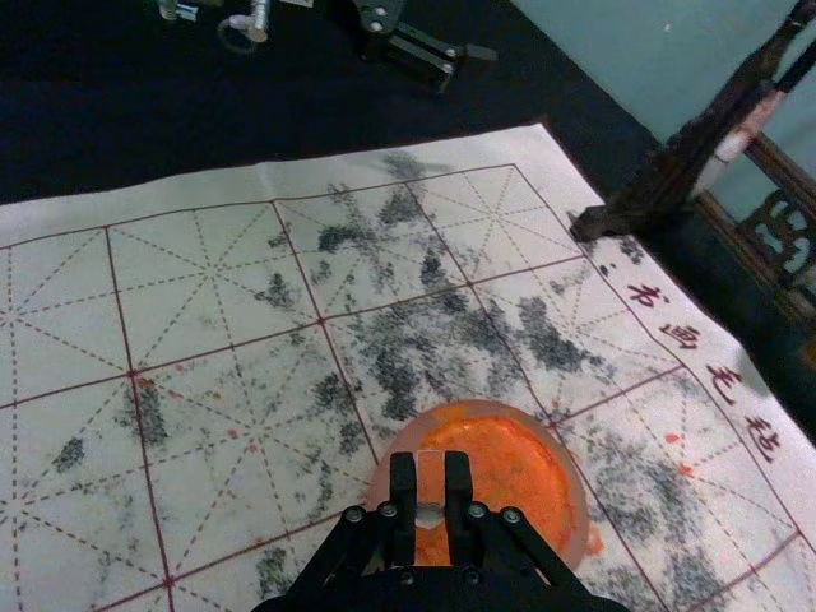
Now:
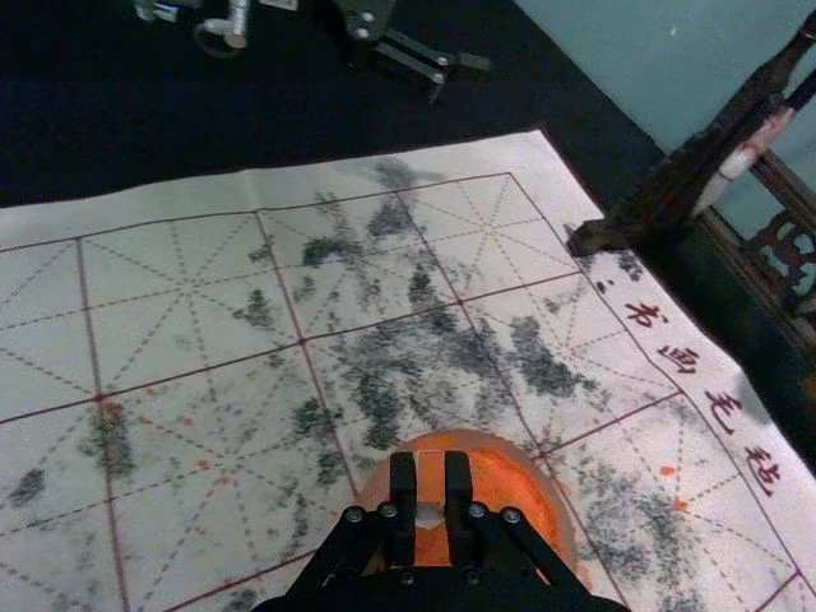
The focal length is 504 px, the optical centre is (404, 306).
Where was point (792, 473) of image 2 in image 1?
[791, 441]
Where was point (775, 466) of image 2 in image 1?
[775, 434]
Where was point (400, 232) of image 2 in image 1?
[411, 220]
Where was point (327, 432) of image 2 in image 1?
[347, 404]
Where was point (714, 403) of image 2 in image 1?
[715, 376]
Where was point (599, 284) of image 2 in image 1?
[602, 267]
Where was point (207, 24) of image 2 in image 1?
[230, 20]
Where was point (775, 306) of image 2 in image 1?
[771, 282]
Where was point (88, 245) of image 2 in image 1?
[116, 233]
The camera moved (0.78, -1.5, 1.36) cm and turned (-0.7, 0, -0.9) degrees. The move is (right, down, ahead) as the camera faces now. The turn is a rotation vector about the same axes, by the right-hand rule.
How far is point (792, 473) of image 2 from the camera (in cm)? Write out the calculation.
Match in image 1: (791, 441)
Lens distortion: small
With the camera's turn undone = (791, 441) rotated by (0.7, 0, 0.9) degrees = (788, 440)
Shift in y = 440 - 473 = -33 px
Pixels from centre = 440 - 306 = 134 px
Depth = (focal length * move down - pixels from centre * move ahead) / shift = (504 * (-1.5) - 134 * 1.36) / (-33) = (-756 - 182.24) / (-33) = -938.24 / (-33) = 28.4 cm
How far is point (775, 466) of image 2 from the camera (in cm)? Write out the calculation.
Match in image 1: (775, 434)
Lens distortion: small
With the camera's turn undone = (775, 434) rotated by (0.7, 0, 0.9) degrees = (772, 433)
Shift in y = 433 - 466 = -33 px
Pixels from centre = 433 - 306 = 127 px
Depth = (focal length * move down - pixels from centre * move ahead) / shift = (504 * (-1.5) - 127 * 1.36) / (-33) = (-756 - 172.72) / (-33) = -928.72 / (-33) = 28.1 cm
